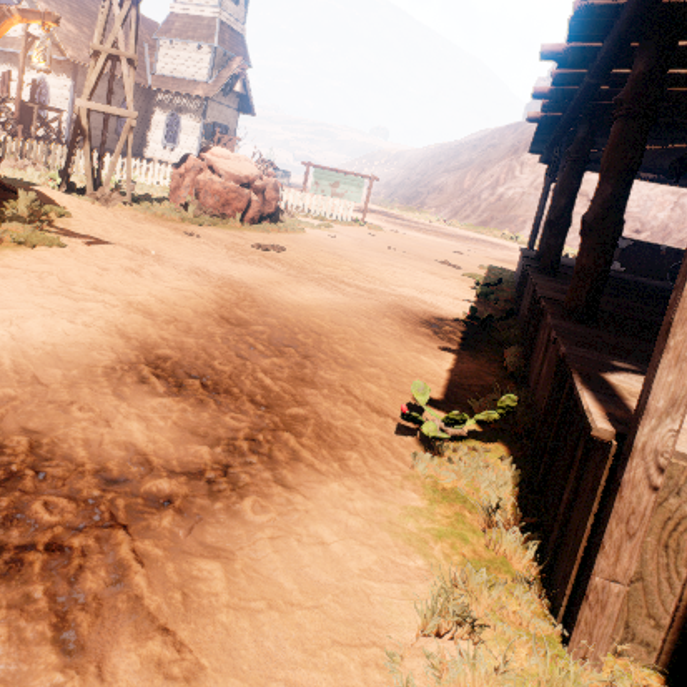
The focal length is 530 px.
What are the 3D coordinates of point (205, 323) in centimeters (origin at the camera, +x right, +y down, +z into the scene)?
(-150, -25, 571)

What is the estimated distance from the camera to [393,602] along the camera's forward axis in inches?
100

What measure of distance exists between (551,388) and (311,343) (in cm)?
249

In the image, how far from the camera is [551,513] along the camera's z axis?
10.2 ft

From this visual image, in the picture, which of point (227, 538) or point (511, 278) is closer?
point (227, 538)

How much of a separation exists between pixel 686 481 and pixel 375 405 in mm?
2522

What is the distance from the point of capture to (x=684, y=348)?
2065 mm

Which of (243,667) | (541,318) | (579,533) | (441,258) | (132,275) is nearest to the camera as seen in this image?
(243,667)

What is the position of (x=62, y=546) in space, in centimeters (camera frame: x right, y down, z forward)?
(-123, 86, 240)

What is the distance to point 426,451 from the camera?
3966 millimetres

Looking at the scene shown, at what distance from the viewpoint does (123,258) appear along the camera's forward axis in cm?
774

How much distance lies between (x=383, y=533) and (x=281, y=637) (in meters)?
0.87

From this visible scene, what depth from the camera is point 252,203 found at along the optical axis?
1462 centimetres

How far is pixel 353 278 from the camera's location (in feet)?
33.4

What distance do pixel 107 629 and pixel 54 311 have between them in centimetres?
373

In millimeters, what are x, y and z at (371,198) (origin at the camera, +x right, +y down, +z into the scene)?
(3436, -18351, 64759)

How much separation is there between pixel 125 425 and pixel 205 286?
3.93m

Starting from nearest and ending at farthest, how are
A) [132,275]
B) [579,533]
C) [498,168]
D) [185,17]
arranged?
[579,533], [132,275], [185,17], [498,168]

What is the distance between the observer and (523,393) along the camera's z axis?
515cm

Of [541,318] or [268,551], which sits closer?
[268,551]

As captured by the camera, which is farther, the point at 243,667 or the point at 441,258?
the point at 441,258

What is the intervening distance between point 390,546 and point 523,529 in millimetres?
885

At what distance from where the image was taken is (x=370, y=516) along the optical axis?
3129 mm
